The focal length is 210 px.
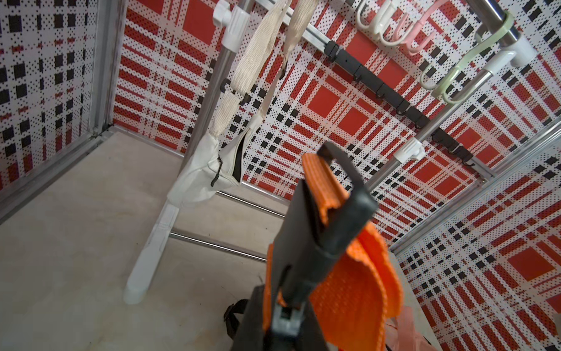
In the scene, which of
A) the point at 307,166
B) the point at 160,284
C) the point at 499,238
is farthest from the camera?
the point at 499,238

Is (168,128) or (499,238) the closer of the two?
(168,128)

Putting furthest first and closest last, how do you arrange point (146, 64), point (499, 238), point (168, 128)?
point (499, 238), point (168, 128), point (146, 64)

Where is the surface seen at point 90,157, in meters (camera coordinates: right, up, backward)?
(-0.442, 0.039, -0.483)

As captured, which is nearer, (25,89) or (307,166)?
(307,166)

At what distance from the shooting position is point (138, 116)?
613 mm

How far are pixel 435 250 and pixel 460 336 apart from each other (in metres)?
0.270

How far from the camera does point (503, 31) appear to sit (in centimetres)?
32.7

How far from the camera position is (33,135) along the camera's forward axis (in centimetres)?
41.4

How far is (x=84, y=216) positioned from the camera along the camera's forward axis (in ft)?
1.295

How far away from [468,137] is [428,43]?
345mm

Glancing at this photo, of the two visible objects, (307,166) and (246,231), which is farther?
(246,231)

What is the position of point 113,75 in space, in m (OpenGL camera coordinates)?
(-0.426, 0.238, -0.531)

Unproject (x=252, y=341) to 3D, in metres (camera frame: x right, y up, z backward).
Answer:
(-0.009, -0.047, -0.064)

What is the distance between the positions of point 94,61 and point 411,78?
0.801 m

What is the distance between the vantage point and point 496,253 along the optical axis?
27.71 inches

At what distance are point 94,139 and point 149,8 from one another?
336 millimetres

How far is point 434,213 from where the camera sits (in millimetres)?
892

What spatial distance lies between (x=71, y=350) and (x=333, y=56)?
67.4 centimetres

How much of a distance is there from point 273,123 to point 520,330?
2.914ft

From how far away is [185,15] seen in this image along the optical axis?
485 millimetres

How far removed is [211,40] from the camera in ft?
1.700

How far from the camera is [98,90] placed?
53.0 centimetres
